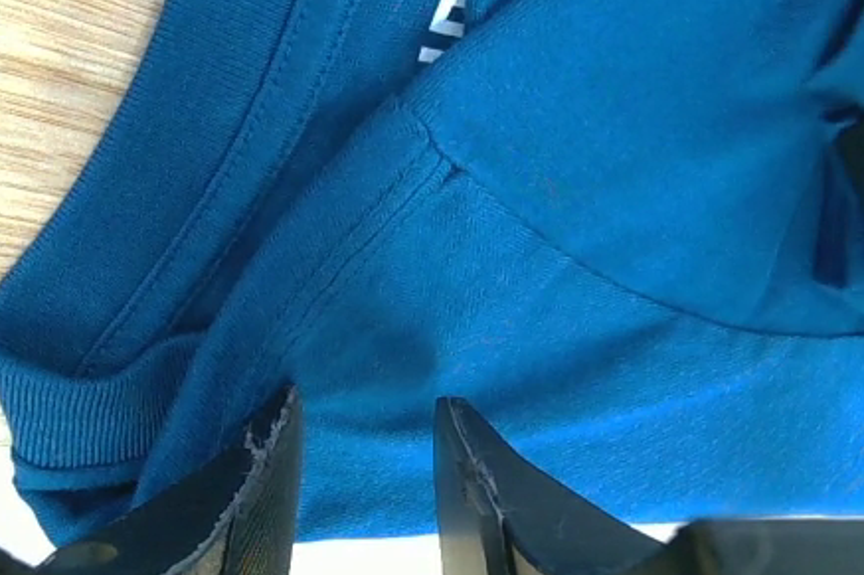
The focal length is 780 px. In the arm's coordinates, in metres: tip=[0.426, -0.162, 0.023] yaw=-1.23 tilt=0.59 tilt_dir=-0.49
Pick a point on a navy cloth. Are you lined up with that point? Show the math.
Navy cloth: at (576, 216)
Where the gripper would land: (366, 399)
Error right in the image ≈ 0.044 m
Error up in the image ≈ 0.031 m
Image right, in the arm's axes = (cos(yaw), sin(yaw)) = (cos(-1.23), sin(-1.23)) = (0.334, -0.942)
Image up, in the arm's axes = (-sin(yaw), cos(yaw)) = (0.942, 0.334)
Move = error right × image right + error up × image up = 0.044 × (0.334, -0.942) + 0.031 × (0.942, 0.334) = (0.044, -0.031) m
New position = tip + move = (0.426, -0.162) + (0.044, -0.031) = (0.470, -0.193) m
Distance to move = √(0.044² + (-0.031)²) = 0.054 m
Lined up (within 0.02 m)? 0.054 ≥ 0.02, so no
